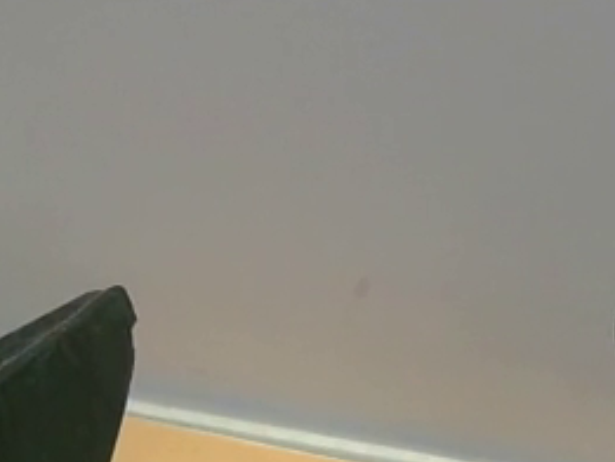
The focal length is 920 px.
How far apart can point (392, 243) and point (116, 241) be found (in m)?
0.116

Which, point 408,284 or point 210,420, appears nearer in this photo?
point 408,284

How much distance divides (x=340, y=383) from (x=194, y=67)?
0.190 meters

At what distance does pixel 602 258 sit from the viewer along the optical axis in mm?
322

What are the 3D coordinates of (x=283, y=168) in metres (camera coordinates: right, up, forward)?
(-0.008, 0.022, 0.328)

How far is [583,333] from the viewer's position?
0.359m

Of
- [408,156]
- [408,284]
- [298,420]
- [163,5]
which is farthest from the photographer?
[298,420]

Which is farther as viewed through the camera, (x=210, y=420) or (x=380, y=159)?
(x=210, y=420)

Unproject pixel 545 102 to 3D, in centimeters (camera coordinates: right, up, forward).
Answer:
(7.3, 3.9, 27.4)

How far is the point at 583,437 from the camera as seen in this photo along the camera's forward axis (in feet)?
1.374

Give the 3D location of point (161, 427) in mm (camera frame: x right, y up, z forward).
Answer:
(-71, -97, 470)

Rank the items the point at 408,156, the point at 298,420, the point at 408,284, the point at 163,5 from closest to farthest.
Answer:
1. the point at 163,5
2. the point at 408,156
3. the point at 408,284
4. the point at 298,420

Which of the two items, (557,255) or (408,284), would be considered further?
(408,284)

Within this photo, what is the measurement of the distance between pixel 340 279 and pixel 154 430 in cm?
15.3

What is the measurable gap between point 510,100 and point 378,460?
244 mm

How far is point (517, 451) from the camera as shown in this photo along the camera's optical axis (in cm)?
44.5

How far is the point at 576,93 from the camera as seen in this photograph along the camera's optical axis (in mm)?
269

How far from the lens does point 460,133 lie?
0.294m

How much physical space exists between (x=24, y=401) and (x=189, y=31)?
192 mm

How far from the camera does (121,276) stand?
405 millimetres

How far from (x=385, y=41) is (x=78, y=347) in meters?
0.166

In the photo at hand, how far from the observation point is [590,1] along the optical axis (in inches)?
9.56

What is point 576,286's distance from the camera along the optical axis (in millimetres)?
338
